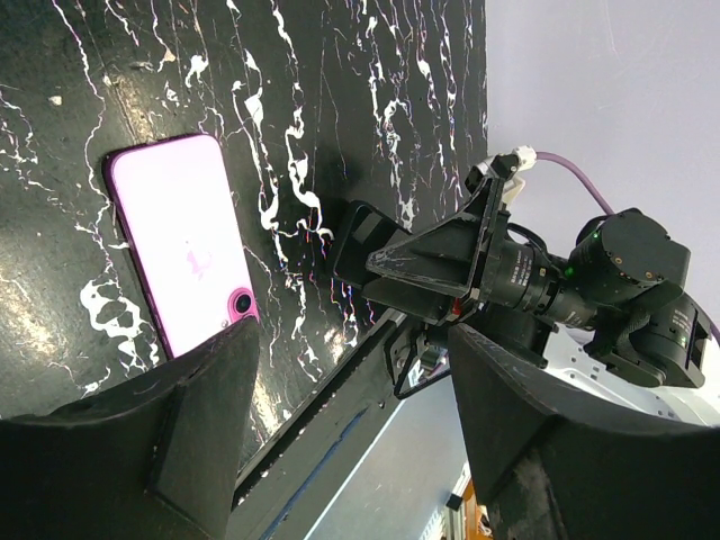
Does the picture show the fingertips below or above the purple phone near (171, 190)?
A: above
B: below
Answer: B
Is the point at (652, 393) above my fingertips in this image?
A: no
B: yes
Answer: A
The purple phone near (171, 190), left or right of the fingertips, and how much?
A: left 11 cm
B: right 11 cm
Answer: A
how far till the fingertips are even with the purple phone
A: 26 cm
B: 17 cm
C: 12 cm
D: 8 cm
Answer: C
